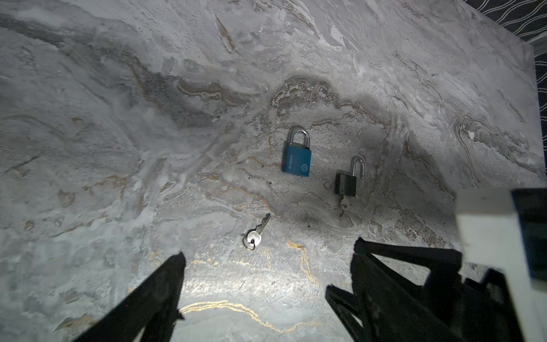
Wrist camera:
**Question:** Splitting the image with a vertical line between the small silver key at pixel (253, 236) and the black padlock at pixel (346, 182), is the small silver key at pixel (253, 236) in the right or left part?
**Answer:** Left

**Question:** Sorting by position in the frame with the lowest in the image listed first, which of the blue padlock at pixel (299, 156) or the small silver key at pixel (253, 236) comes first?
**Answer:** The small silver key

**Question:** Which way should the wrist shift in the image, right or left, to go from hovering above the black padlock at pixel (346, 182) to hovering above the small silver key at pixel (253, 236)?
**Answer:** Left

**Question:** If you index the photo as a matrix with rows counted from the top, does the small silver key at pixel (253, 236) sit in an earlier row than the blue padlock at pixel (299, 156)?
**Answer:** No

